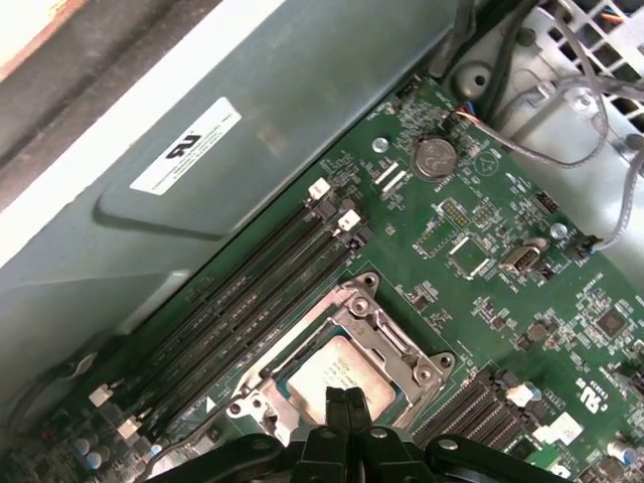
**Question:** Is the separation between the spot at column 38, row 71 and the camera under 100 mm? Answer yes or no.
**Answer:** yes

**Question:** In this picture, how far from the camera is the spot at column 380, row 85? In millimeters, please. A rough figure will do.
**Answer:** 191 mm

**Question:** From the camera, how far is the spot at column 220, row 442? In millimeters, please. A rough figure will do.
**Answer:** 200 mm

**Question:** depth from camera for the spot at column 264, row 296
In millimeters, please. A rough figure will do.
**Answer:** 201 mm

